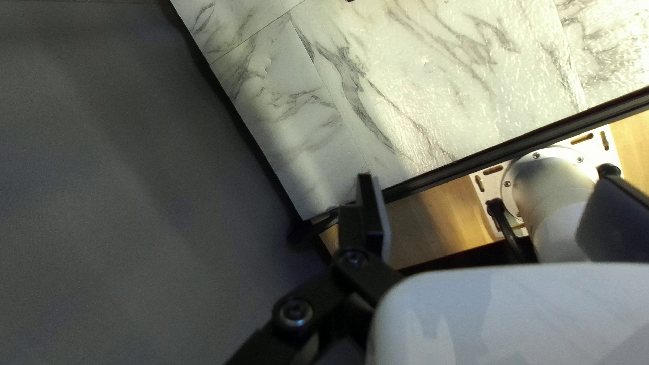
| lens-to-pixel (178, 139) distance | 52 centimetres. |
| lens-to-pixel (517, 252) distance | 56 centimetres. |
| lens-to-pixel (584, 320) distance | 7 centimetres. |
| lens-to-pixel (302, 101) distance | 58 centimetres. |
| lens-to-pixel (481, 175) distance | 57 centimetres. |
